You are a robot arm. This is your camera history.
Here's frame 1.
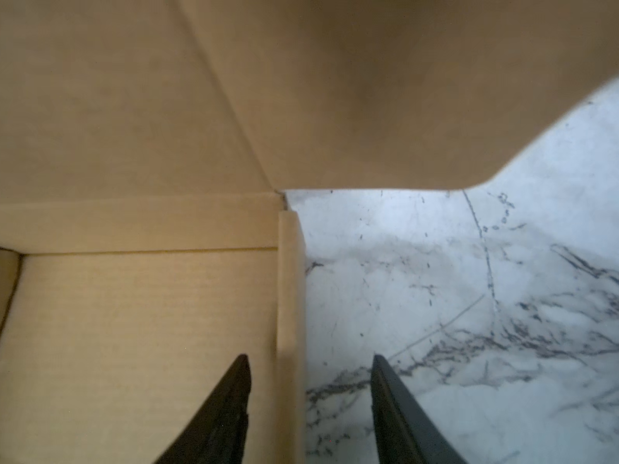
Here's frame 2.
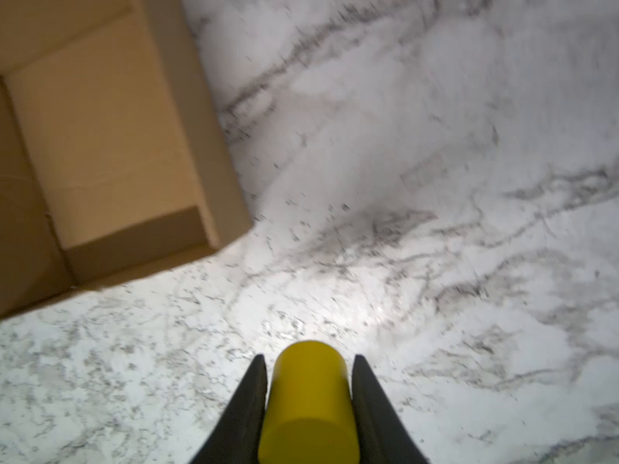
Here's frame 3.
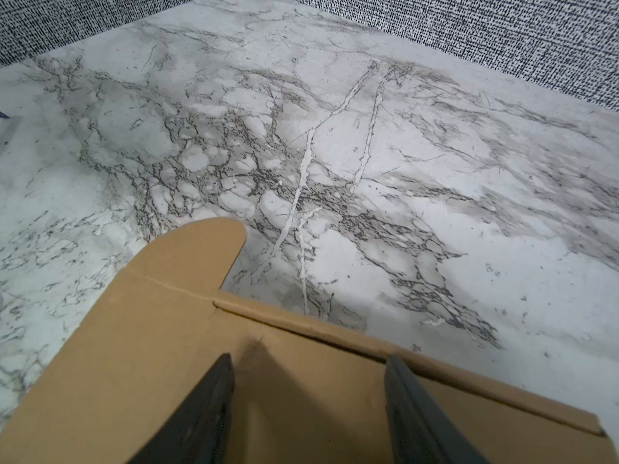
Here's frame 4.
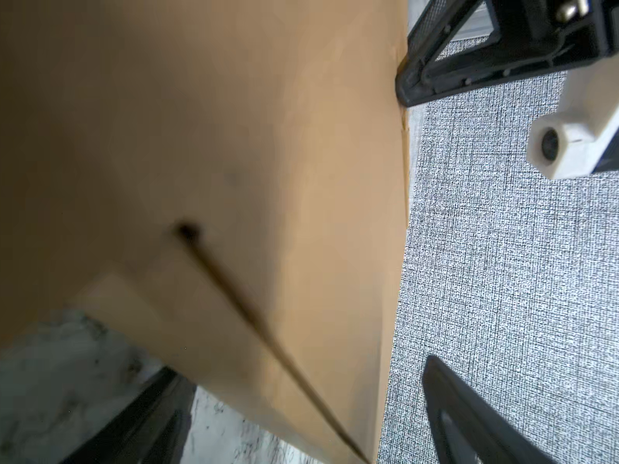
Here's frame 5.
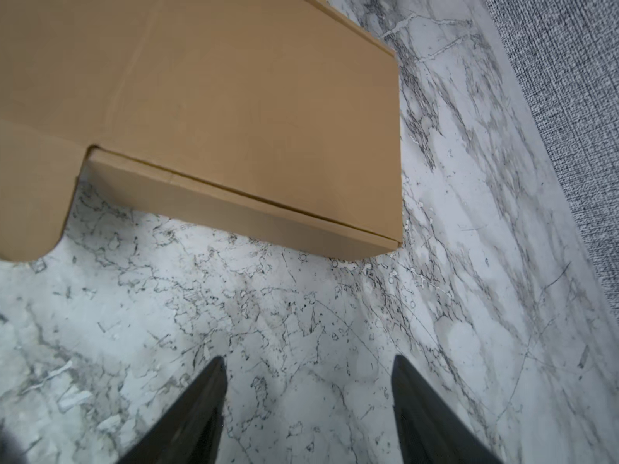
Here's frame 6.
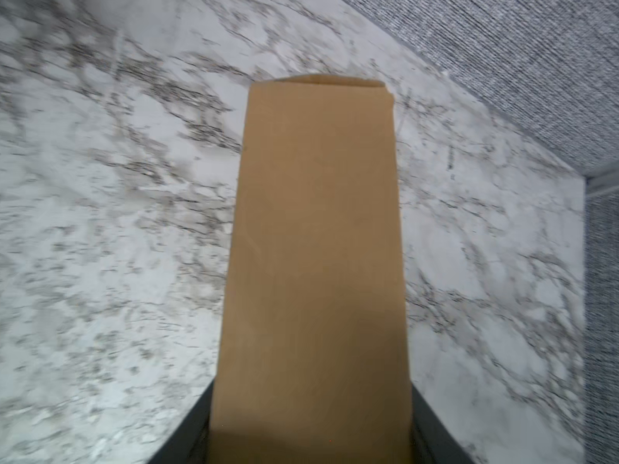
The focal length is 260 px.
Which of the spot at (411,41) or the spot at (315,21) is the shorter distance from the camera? The spot at (315,21).
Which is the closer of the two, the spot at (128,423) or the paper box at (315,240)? The paper box at (315,240).
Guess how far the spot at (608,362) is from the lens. 16 inches.
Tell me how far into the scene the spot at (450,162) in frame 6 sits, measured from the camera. 16 inches.
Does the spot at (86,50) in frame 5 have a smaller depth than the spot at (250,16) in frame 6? Yes.
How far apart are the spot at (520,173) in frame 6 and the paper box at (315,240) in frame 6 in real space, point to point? 21 inches.
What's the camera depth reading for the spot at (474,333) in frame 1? 4 inches.
